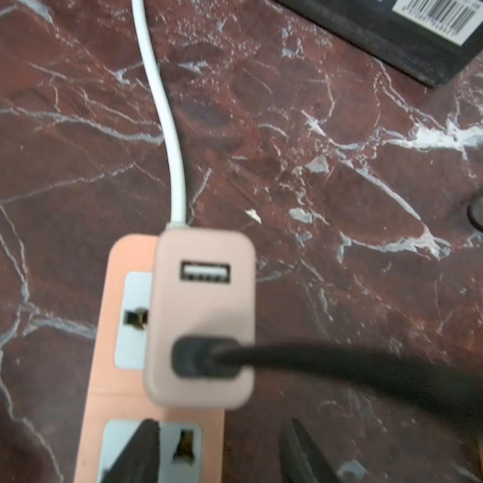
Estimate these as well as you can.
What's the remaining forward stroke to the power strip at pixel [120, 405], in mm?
11 mm
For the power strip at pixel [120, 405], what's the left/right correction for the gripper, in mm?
left 35 mm
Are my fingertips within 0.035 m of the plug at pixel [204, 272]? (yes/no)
no
